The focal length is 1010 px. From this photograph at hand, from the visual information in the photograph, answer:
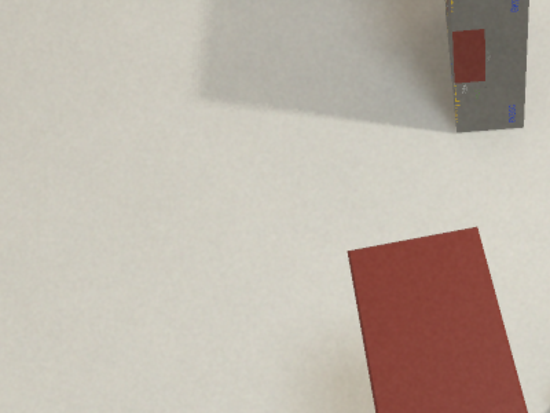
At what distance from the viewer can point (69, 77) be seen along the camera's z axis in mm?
631

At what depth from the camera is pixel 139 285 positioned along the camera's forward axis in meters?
0.534

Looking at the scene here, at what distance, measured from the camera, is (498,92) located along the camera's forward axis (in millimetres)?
526

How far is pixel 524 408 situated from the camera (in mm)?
272

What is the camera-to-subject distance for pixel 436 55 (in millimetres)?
591

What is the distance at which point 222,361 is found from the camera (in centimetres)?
49.9

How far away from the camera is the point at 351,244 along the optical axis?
525mm

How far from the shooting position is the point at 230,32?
0.631 meters

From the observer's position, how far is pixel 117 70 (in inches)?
24.71
